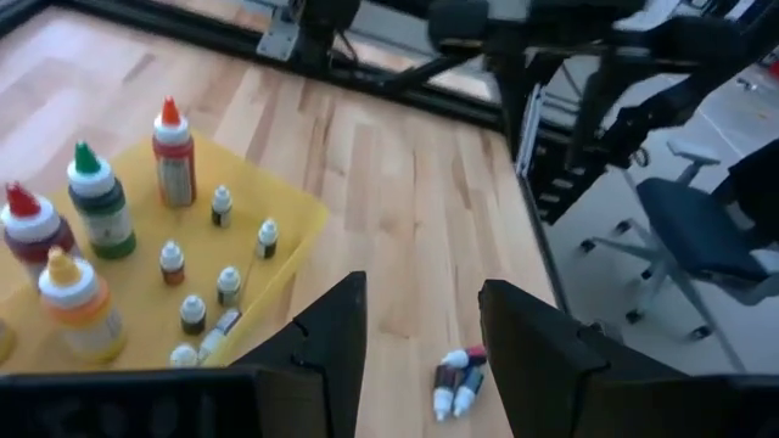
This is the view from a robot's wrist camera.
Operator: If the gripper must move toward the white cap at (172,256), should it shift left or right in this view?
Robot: left
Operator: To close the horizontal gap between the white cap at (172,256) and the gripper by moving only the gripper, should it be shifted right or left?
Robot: left
